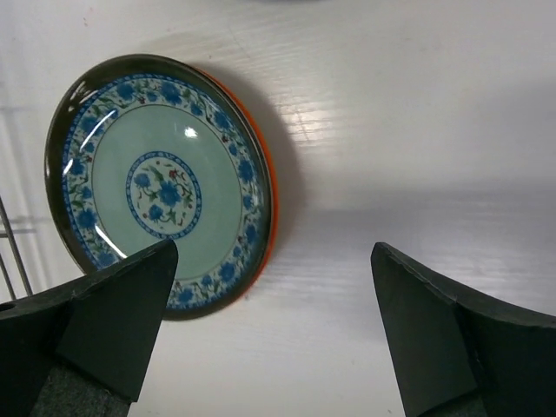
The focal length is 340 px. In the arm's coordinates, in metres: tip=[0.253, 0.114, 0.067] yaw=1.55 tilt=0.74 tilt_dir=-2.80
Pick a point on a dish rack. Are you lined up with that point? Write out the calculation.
Dish rack: at (6, 232)
Going straight down, the gripper lands at: (303, 224)
Gap right in the picture ≈ -0.239 m
Gap up in the picture ≈ -0.024 m
Picture right, in the arm's axes = (cos(yaw), sin(yaw)) = (cos(1.55), sin(1.55)) = (0.021, 1.000)
Picture up, in the arm's axes = (-sin(yaw), cos(yaw)) = (-1.000, 0.021)
Move = gap right × picture right + gap up × picture up = -0.239 × (0.021, 1.000) + (-0.024) × (-1.000, 0.021) = (0.019, -0.240) m
New position = tip + move = (0.253, 0.114) + (0.019, -0.240) = (0.272, -0.126) m
Length of the move = √(0.019² + (-0.240)²) = 0.241 m
Lined up (within 0.02 m)? 0.241 ≥ 0.02, so no
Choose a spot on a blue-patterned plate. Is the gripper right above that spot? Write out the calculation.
Blue-patterned plate: at (155, 156)
Going straight down, the gripper lands at: (303, 224)
Gap right in the picture ≈ -0.087 m
Gap up in the picture ≈ 0.037 m
Picture right, in the arm's axes = (cos(yaw), sin(yaw)) = (cos(1.55), sin(1.55)) = (0.021, 1.000)
Picture up, in the arm's axes = (-sin(yaw), cos(yaw)) = (-1.000, 0.021)
Move = gap right × picture right + gap up × picture up = -0.087 × (0.021, 1.000) + 0.037 × (-1.000, 0.021) = (-0.039, -0.086) m
New position = tip + move = (0.253, 0.114) + (-0.039, -0.086) = (0.214, 0.028) m
Length of the move = √((-0.039)² + (-0.086)²) = 0.094 m
Lined up (within 0.02 m)? 0.094 ≥ 0.02, so no
